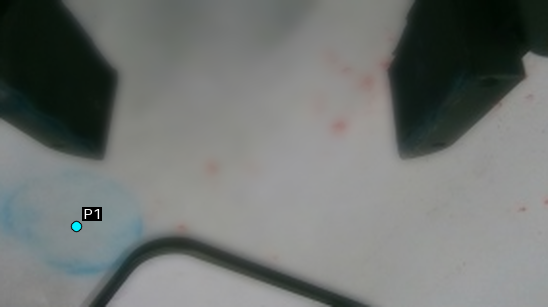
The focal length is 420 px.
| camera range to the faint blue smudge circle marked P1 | 148 millimeters |
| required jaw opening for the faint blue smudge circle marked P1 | 43 millimeters |
